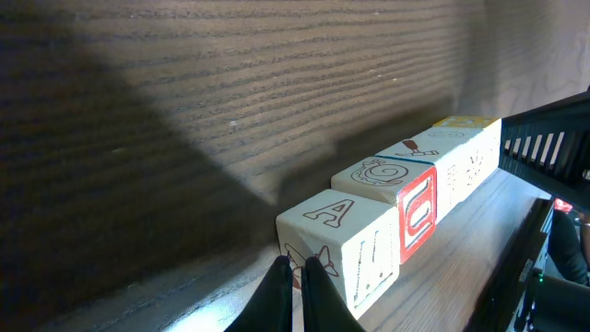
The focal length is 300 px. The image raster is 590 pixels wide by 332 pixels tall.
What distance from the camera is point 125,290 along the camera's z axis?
75 millimetres

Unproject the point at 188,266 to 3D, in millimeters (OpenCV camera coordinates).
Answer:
(-31, 29, 86)

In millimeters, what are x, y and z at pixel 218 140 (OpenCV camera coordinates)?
(-23, -8, 87)

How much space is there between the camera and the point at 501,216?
34.5 centimetres

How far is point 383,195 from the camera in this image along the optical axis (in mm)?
104

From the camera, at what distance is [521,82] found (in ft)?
1.064

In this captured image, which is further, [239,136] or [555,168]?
[555,168]

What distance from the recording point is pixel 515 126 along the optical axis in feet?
0.576

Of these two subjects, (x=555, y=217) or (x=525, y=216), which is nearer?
(x=525, y=216)

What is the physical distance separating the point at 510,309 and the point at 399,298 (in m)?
0.213

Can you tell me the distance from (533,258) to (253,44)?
1.442ft

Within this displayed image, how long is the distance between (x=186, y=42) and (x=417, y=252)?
18.0 cm

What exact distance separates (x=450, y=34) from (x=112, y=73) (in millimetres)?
192

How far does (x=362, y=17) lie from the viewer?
0.408 ft

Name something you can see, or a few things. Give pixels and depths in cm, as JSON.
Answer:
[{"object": "block", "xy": [334, 239], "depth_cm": 8.7}]

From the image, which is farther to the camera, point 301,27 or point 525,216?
point 525,216

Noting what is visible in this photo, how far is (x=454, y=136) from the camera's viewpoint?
0.496 feet

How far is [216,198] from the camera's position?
0.089 m
